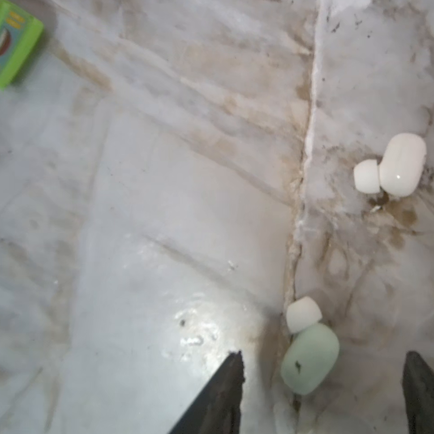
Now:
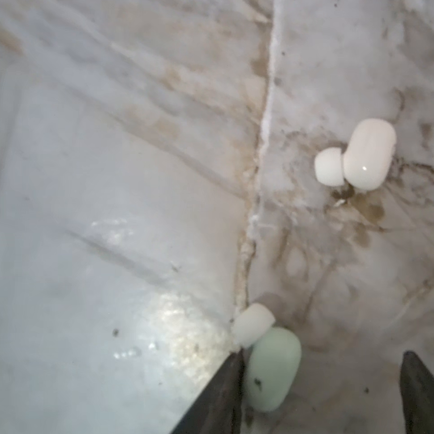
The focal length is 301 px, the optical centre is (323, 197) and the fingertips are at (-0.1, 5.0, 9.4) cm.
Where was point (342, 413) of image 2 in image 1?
[382, 402]
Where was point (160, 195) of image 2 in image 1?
[219, 204]
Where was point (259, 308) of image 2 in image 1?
[308, 302]
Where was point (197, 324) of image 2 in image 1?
[251, 316]
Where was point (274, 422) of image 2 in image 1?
[320, 408]
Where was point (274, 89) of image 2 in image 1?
[316, 111]
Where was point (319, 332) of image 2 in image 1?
[359, 325]
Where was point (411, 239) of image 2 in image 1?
out of view
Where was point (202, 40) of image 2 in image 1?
[254, 71]
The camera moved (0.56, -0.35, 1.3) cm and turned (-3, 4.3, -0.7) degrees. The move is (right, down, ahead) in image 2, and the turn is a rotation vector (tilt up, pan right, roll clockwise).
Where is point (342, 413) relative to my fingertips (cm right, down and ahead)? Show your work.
Same point in image 1: (382, 402)
Lens distortion: small
Without the rotation = (382, 402) rotated by (3, -4.3, 0.7) degrees = (355, 378)
Shift in y = 378 - 413 = -35 px
Pixels from centre = 378 - 197 = 181 px
Depth = (focal length * move down - pixels from centre * move ahead) / shift = (301 * (-0.35) - 181 * 1.3) / (-35) = (-105.35 - 235.3) / (-35) = -340.65 / (-35) = 9.7 cm
Right of the camera ~ 0.6 cm
Down from the camera ~ 6.5 cm
Offset = (right, down, depth) - fingertips = (0.6, 6.5, 9.7) - (-0.1, 5.0, 9.4) = (0.7, 1.5, 0.3) cm
Between the fingers? maybe
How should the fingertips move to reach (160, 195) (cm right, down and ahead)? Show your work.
Same point in image 1: (219, 204)
Lens distortion: small
Without the rotation = (219, 204) rotated by (3, -4.3, 0.7) degrees = (193, 187)
Shift in x = 193 - 160 = 33 px
Pixels from centre = 193 - 323 = -130 px
Depth = (focal length * move right - pixels from centre * move ahead) / shift = (301 * 0.56 - (-130) * 1.3) / 33 = (168.56 - (-169)) / 33 = 337.56 / 33 = 10.2 cm
Right of the camera = (x - centre x) * depth / focal length = (160 - 323) * 10.2 / 301 = -5.5 cm
Down from the camera = (y - centre y) * depth / focal length = (195 - 197) * 10.2 / 301 = -0.1 cm
Offset = (right, down, depth) - fingertips = (-5.5, -0.1, 10.2) - (-0.1, 5.0, 9.4) = (-5.4, -5.1, 0.8) cm
Between the fingers? no
